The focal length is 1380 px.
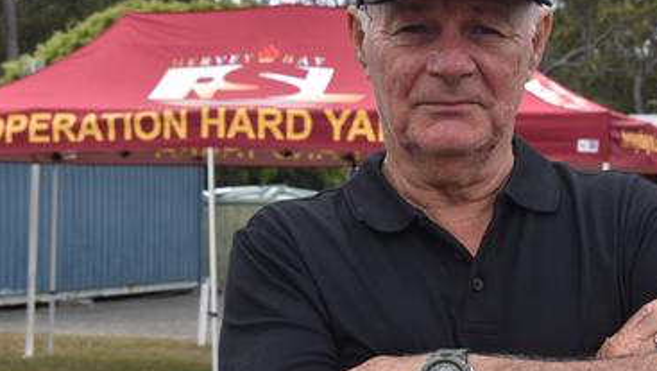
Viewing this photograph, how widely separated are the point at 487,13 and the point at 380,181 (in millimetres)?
362

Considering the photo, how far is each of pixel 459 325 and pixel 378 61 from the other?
0.50 meters

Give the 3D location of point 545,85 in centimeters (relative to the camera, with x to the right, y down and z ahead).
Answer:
(188, -87, 1189)

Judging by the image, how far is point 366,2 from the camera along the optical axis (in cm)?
246

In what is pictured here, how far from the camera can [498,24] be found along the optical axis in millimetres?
2436

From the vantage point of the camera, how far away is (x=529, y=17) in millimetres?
2486

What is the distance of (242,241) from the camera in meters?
2.53

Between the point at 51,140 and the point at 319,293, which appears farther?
the point at 51,140

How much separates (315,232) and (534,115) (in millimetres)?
8122

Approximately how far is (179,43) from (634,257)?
10746mm

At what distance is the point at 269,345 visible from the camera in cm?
242

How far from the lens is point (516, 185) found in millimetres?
2458

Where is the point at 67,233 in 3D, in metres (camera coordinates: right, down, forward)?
(-4.48, 0.83, 23.82)

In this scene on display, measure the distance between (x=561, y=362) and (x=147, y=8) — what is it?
3004 centimetres

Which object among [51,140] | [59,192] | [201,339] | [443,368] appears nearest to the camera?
[443,368]

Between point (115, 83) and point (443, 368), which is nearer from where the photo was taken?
point (443, 368)

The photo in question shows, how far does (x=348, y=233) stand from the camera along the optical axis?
243 centimetres

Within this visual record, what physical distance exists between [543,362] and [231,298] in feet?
2.04

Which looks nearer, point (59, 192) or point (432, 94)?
point (432, 94)

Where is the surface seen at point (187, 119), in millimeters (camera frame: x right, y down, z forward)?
(-1125, -528, 11028)

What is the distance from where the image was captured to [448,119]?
8.00ft

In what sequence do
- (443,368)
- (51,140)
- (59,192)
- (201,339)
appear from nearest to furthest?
(443,368)
(51,140)
(201,339)
(59,192)

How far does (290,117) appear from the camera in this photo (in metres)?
10.8
